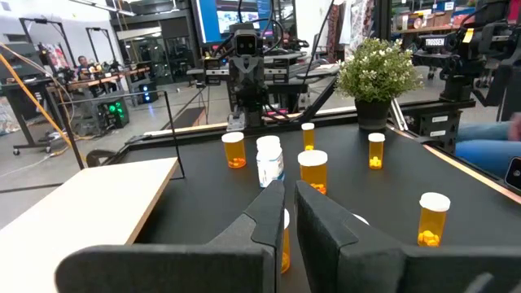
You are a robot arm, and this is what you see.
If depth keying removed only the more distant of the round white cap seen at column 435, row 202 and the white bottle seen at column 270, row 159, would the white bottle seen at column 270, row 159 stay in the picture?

no

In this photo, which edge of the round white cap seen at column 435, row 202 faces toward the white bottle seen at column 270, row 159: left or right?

left

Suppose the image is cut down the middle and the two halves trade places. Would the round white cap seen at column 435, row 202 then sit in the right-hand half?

no

